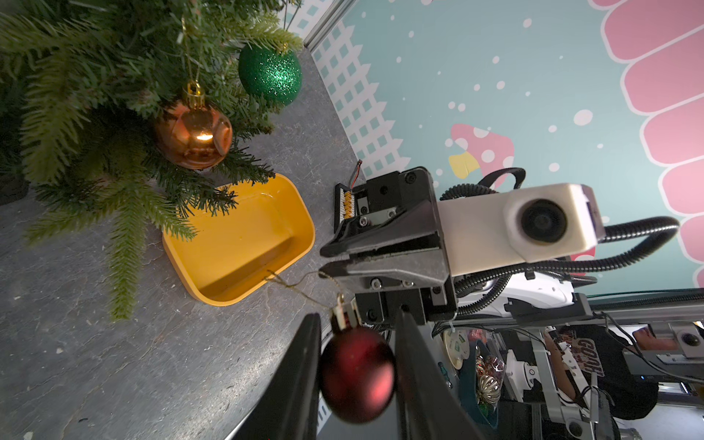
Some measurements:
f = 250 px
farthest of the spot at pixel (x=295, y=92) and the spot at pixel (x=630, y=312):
the spot at pixel (x=630, y=312)
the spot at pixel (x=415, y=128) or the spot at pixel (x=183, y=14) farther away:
the spot at pixel (x=415, y=128)
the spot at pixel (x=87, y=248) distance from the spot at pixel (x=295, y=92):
13.2 inches
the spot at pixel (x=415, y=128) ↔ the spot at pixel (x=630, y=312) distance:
27.8 inches
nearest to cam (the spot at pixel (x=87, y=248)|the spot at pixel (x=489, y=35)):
the spot at pixel (x=87, y=248)
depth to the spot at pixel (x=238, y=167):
9.7 inches
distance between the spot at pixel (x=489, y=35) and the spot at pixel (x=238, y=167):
26.6 inches
